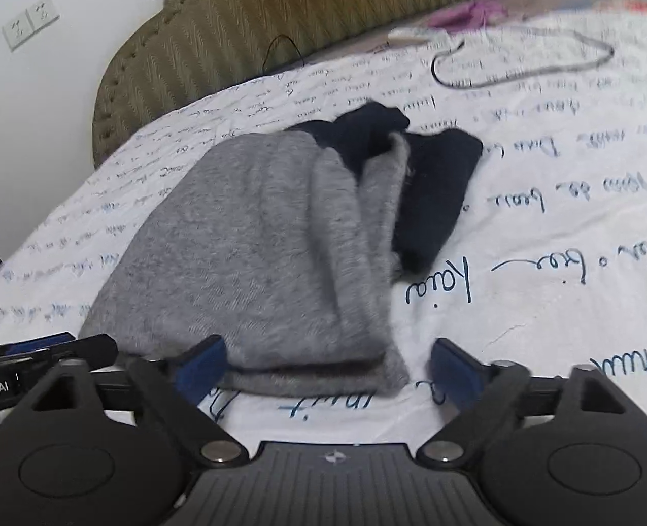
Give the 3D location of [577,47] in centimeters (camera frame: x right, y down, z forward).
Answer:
(37.5, -31.7, 39.7)

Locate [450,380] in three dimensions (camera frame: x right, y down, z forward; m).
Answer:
(0.041, 0.038, 0.114)

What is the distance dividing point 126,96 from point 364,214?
101.9cm

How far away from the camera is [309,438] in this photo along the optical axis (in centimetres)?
14.6

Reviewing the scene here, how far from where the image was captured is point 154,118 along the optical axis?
955mm

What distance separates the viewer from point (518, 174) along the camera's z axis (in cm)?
23.0

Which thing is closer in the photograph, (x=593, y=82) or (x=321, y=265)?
(x=321, y=265)

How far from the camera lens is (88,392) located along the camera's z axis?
0.07 metres

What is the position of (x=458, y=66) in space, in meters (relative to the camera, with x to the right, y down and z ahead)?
(0.186, -0.270, 0.448)

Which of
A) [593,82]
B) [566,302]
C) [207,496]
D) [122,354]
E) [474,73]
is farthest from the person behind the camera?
[474,73]

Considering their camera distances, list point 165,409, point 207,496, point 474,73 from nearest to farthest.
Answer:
point 207,496
point 165,409
point 474,73

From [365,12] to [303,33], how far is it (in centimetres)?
28.0

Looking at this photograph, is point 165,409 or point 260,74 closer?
point 165,409

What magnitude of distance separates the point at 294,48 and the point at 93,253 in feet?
3.30

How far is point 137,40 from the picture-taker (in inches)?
33.03

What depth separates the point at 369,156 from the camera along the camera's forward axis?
0.784ft

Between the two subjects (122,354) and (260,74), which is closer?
(122,354)

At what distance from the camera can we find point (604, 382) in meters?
0.07

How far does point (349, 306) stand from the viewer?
0.462ft

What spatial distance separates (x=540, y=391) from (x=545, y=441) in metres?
0.03

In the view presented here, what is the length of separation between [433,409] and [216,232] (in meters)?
0.17

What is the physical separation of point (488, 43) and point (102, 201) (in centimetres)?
66.4

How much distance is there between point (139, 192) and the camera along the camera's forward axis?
472 millimetres
